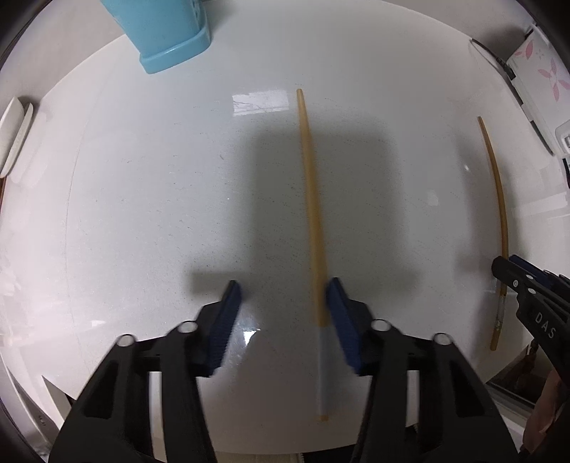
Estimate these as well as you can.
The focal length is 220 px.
Point x=295, y=50 lies at roughly 14.0 cm from the camera.
From point x=450, y=265 to point x=244, y=400 it is 15.9 cm.
In camera coordinates, point x=450, y=265 has a depth of 11.6 cm.
